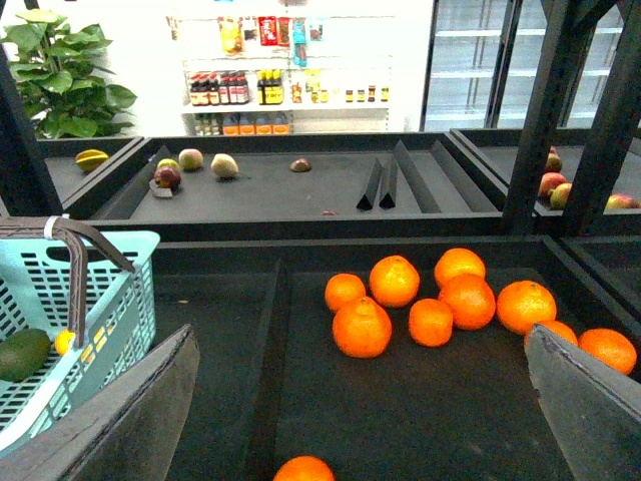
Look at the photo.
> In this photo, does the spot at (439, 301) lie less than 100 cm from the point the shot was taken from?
Yes
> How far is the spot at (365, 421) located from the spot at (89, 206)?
Just about 93.2 cm.
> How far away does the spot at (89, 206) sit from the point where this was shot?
That's 107.5 cm.
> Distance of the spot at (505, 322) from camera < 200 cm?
Yes
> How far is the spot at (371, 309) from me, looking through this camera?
Its depth is about 64.1 cm.
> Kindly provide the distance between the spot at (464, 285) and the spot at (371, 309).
Estimated: 17.6 cm.
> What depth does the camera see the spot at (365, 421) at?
I'd say 55.5 cm.
